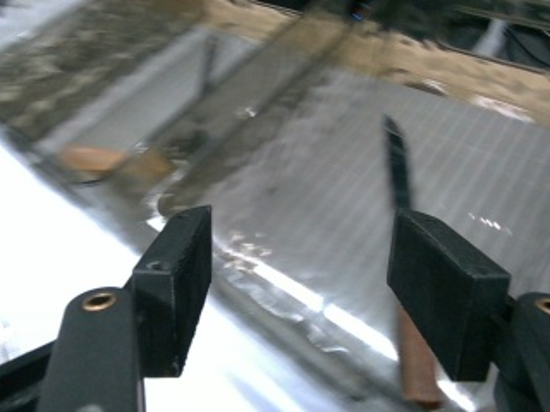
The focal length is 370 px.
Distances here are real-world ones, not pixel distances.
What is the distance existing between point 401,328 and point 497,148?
0.509 ft

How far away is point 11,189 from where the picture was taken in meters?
0.291

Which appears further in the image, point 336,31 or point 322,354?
point 336,31

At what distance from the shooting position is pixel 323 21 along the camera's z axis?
284 millimetres

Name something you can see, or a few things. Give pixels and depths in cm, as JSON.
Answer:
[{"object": "knife", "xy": [397, 169], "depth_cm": 26.3}]

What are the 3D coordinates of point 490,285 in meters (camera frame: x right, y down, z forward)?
(0.039, 0.015, 0.069)

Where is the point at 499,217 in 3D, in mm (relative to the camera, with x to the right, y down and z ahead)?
(138, 7, 234)

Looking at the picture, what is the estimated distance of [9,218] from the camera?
0.273 metres

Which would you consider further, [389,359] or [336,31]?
[336,31]

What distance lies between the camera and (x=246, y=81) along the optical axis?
0.783 ft

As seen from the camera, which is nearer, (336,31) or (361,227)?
(361,227)

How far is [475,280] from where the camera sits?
6.9 cm

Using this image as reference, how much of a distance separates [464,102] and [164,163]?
236 mm

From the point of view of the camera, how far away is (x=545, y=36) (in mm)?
253

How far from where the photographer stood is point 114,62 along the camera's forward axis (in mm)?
342

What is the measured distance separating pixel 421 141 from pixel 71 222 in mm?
261

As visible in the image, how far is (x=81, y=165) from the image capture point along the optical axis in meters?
0.280

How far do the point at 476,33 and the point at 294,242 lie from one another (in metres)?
0.205
